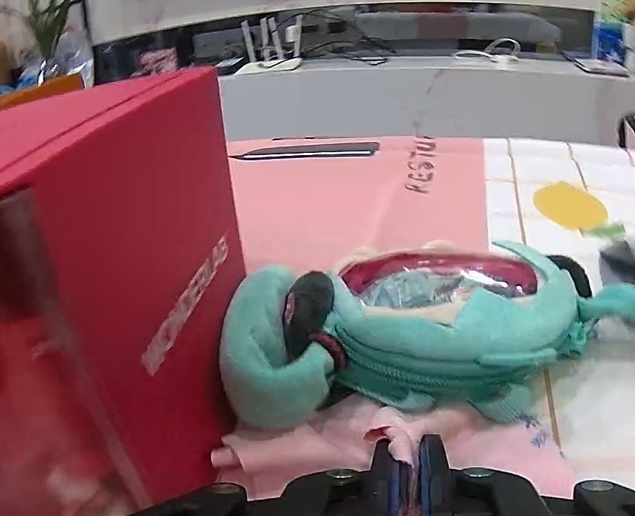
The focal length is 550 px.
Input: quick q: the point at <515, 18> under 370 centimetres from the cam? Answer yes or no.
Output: Yes.
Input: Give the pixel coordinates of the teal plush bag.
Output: <435, 336>
